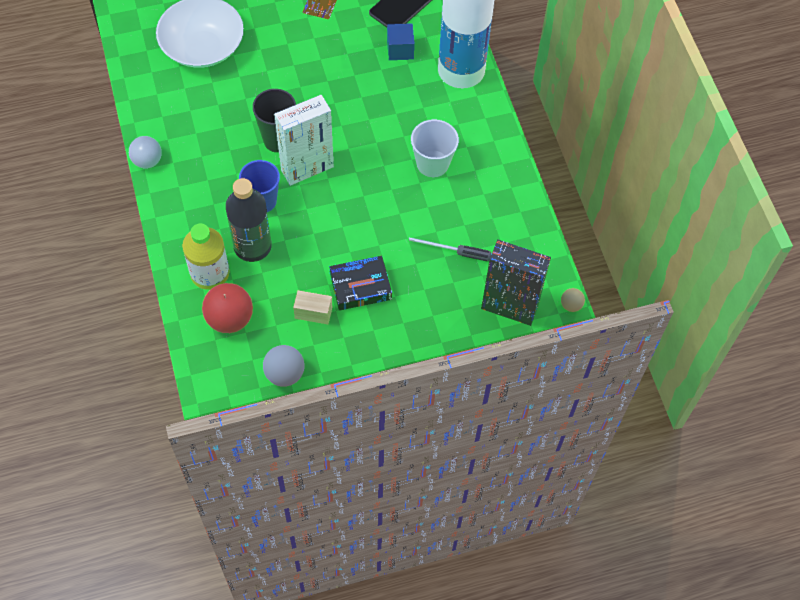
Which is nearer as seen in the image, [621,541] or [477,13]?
[477,13]

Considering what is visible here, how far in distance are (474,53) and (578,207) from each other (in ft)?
2.892

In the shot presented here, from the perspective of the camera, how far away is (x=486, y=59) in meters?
2.297

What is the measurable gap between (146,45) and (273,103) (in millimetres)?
316

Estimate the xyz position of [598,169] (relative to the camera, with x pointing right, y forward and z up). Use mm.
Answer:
(452, 2859, 297)

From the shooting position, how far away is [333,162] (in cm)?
222.0

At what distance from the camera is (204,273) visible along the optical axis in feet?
6.780

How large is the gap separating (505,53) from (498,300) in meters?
1.342

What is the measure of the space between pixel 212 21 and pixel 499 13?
3.750 feet

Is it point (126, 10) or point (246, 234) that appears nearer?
point (246, 234)

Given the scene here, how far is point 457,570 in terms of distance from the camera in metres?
2.624

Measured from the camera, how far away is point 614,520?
2680 mm

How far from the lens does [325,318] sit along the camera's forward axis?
6.804 feet

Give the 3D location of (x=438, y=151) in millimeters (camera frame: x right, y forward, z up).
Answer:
(69, 2249, 266)

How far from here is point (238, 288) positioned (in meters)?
2.046

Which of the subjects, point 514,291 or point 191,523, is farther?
point 191,523

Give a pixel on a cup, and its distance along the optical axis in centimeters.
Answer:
(263, 180), 218.4 centimeters

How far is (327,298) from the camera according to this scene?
206.8cm
